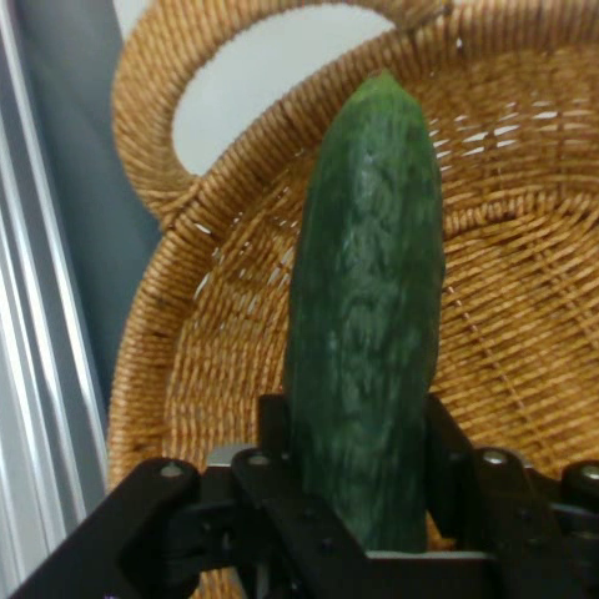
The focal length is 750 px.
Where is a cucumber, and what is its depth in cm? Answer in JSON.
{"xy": [367, 277], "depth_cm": 15.2}
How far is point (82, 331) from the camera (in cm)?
52.5
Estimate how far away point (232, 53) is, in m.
0.33
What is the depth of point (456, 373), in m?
0.27
